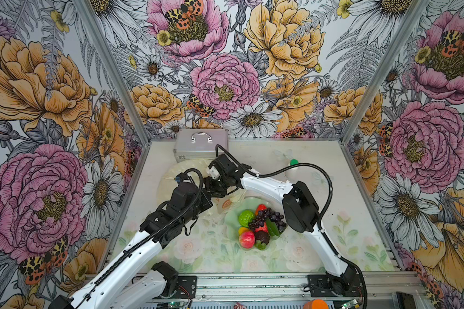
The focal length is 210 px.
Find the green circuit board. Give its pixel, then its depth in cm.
(353, 303), 72.0 cm
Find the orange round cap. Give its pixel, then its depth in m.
(318, 308), 0.625 m
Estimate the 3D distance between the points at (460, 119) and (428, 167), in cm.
18.2
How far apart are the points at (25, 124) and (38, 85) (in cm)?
12.4
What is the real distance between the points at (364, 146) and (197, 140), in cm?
87.8
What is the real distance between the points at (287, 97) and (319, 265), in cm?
78.4
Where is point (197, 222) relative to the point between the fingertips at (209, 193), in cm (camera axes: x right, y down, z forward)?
-2.3, 6.9, -12.0
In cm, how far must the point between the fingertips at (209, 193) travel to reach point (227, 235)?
19.5
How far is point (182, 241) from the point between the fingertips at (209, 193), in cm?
25.4
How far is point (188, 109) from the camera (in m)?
1.129
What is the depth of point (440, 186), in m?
0.696
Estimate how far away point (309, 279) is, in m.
0.763
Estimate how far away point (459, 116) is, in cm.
63.8
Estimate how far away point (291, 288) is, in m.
0.764
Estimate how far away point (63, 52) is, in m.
0.681
